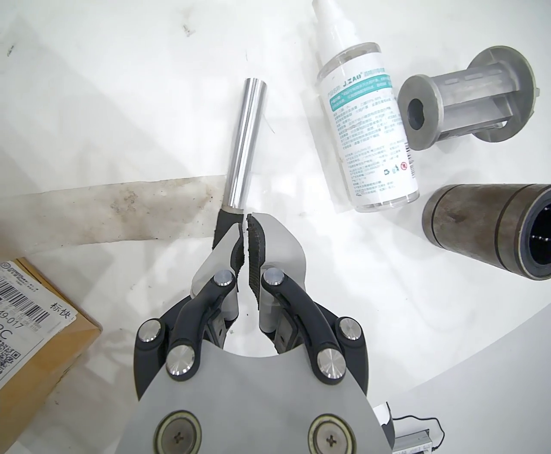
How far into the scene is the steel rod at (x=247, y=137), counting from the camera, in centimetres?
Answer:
15.2 cm.
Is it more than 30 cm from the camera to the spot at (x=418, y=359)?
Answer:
No.
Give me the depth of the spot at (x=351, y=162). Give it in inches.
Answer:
5.1 in.
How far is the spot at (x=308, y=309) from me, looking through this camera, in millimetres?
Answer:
71 mm.
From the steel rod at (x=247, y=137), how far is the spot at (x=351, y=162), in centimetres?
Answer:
7.5 cm.
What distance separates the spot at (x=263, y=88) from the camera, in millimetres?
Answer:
147 mm.
